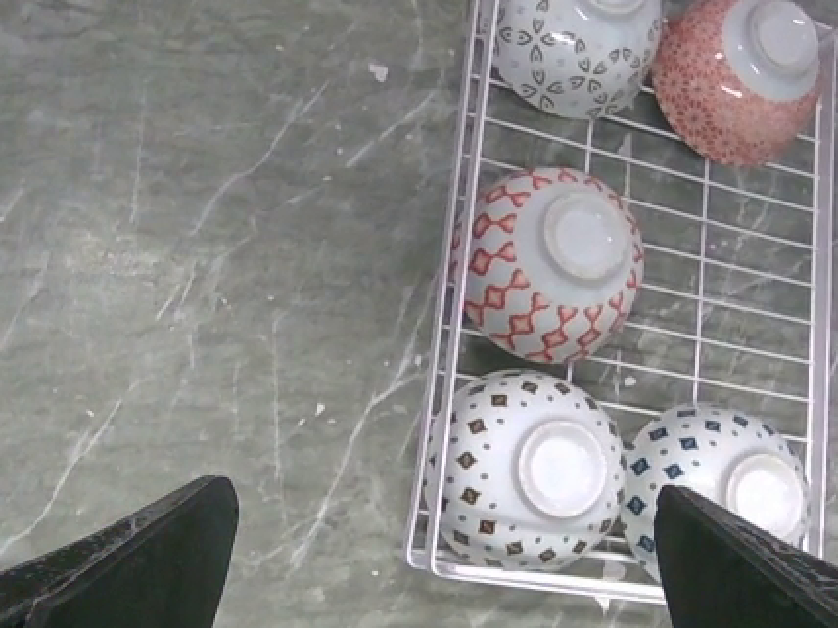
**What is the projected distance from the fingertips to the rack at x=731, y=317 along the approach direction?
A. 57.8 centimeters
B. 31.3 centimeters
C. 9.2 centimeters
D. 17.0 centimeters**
B

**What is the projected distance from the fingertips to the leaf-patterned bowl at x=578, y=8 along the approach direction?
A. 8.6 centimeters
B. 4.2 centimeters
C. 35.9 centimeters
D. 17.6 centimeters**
C

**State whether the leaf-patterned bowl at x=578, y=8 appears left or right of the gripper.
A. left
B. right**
B

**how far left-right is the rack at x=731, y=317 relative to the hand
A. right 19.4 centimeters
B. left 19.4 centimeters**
A

